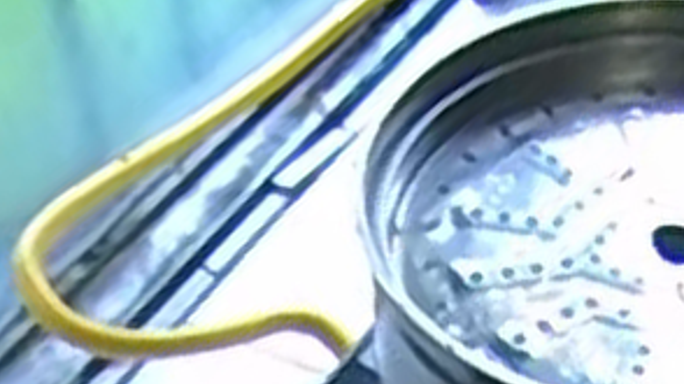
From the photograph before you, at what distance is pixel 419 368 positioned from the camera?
2.028 ft

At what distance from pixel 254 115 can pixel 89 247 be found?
0.466 feet

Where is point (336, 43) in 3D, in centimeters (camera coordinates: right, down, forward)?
(-0.3, -9.2, 107.8)

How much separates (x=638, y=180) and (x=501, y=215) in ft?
0.188

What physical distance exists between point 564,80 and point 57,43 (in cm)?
34.3

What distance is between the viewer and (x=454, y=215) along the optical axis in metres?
0.683

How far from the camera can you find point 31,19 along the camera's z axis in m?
0.939

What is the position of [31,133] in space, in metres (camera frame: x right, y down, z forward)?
(-0.166, -0.031, 0.946)

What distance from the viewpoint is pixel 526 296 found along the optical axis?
644mm

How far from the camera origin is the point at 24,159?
943 mm

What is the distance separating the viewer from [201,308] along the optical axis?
0.951m

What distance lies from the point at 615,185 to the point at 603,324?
3.13 inches

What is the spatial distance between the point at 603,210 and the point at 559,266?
3.7 centimetres

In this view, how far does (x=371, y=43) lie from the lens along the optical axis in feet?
3.618

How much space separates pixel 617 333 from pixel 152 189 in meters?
0.431

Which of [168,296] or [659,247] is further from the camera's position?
[168,296]

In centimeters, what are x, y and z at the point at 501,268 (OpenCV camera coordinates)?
(6.1, 2.9, 65.7)

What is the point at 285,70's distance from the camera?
1.058 metres

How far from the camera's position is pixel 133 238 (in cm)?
98.4
